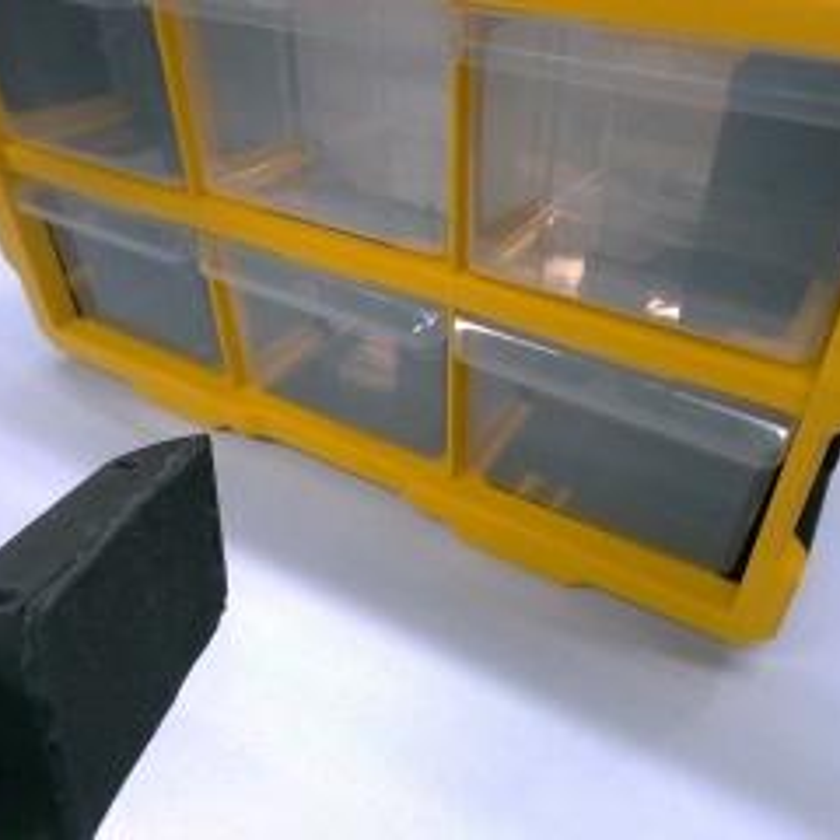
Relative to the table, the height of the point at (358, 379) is two inches.
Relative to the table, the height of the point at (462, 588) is zero inches.
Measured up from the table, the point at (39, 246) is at three inches.
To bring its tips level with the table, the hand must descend six inches.
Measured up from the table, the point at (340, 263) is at four inches.
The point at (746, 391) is four inches above the table.
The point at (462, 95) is seven inches above the table.
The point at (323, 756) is zero inches above the table.
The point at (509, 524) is one inch above the table.
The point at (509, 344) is four inches above the table.
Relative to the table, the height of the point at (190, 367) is one inch.
